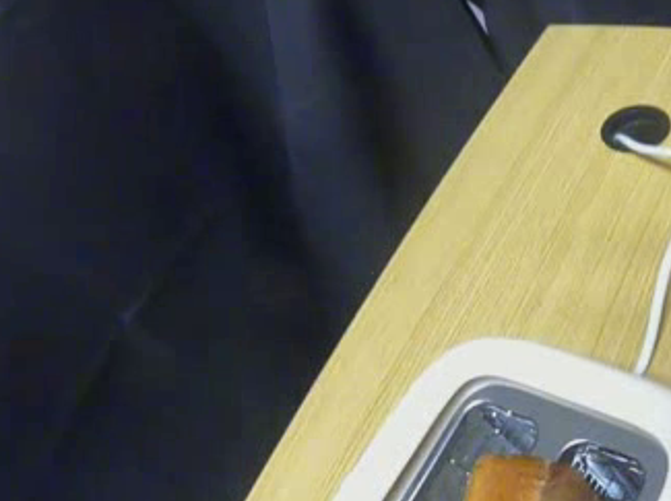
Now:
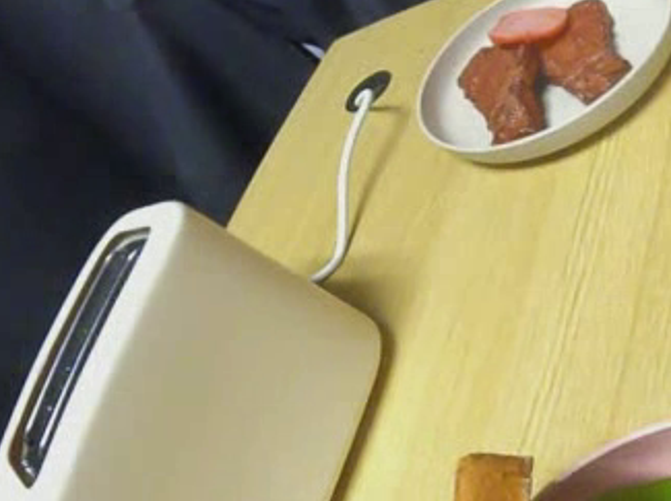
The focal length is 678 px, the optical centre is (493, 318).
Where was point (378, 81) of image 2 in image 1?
[645, 119]
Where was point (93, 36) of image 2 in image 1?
out of view
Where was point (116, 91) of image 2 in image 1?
[237, 0]
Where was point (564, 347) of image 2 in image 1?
out of view
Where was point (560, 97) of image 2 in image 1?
out of view
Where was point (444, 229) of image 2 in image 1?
out of view
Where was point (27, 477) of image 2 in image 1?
out of view
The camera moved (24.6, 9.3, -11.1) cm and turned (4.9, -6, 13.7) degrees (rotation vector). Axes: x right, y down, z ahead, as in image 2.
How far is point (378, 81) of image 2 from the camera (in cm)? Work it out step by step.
In image 1: (645, 119)
Lens distortion: too large to triangulate
Estimated depth: about 61.3 cm
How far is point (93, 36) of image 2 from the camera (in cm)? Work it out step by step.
In image 1: out of view, so can't triangulate
Estimated depth: about 77.0 cm
